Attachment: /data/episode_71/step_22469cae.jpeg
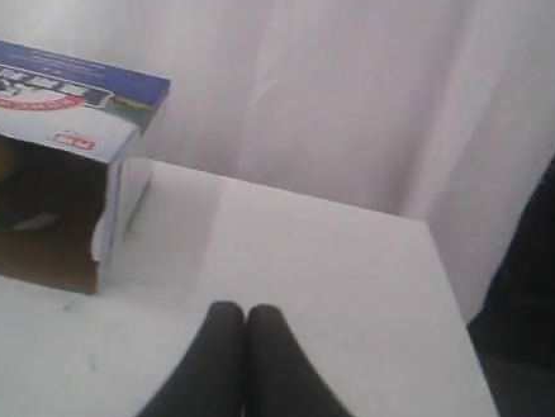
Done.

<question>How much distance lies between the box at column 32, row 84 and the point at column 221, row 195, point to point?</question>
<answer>0.272 meters.</answer>
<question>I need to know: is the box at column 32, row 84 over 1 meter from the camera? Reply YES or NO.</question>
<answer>NO.</answer>
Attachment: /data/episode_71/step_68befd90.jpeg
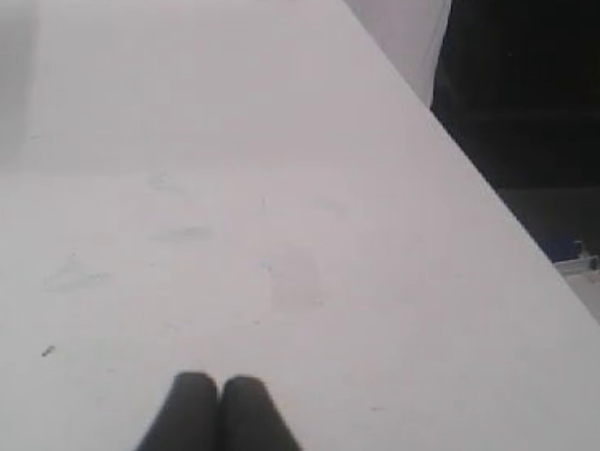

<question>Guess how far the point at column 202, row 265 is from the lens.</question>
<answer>0.392 meters.</answer>
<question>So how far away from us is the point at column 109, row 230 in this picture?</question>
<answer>0.409 meters.</answer>
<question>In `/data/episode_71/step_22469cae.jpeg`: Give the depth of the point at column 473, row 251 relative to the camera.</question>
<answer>0.840 meters.</answer>
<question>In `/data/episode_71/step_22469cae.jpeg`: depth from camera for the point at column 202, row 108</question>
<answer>0.791 meters.</answer>
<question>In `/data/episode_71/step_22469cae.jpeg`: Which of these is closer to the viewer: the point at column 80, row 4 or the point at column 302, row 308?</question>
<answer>The point at column 302, row 308.</answer>
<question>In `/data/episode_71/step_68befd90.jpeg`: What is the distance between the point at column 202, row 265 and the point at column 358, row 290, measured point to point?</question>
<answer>0.078 meters.</answer>
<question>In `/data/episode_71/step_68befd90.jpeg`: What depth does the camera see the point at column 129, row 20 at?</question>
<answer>0.651 meters.</answer>
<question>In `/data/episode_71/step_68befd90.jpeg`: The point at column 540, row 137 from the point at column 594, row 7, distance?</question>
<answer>0.238 meters.</answer>
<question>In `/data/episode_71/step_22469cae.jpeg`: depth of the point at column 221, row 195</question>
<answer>0.760 meters.</answer>
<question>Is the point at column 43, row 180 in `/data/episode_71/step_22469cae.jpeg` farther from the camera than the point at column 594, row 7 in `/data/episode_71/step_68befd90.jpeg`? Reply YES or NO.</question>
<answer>NO.</answer>
